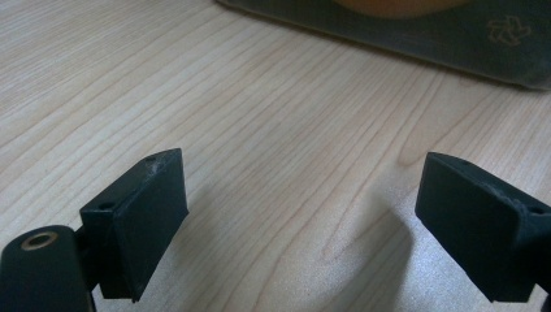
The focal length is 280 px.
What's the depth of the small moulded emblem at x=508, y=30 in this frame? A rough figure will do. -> 12 cm
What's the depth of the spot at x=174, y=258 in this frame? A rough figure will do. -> 10 cm
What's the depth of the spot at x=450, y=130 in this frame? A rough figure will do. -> 12 cm
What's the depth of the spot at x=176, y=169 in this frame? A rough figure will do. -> 8 cm
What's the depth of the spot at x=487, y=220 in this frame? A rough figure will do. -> 7 cm
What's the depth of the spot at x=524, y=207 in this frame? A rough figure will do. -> 6 cm
